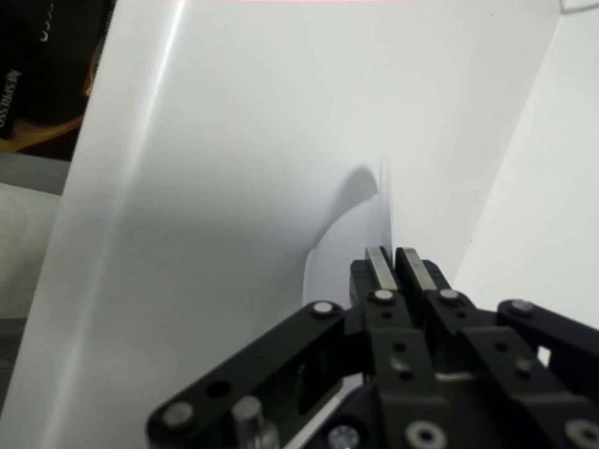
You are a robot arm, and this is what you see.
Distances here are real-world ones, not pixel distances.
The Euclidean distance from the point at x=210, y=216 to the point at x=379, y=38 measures 0.137 meters.
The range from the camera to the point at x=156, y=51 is 0.138 meters.
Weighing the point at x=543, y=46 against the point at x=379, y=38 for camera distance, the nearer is the point at x=379, y=38.
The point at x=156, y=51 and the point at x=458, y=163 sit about 0.363 meters from each other.
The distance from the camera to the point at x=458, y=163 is 0.435 meters.
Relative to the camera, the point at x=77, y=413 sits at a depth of 0.158 meters.
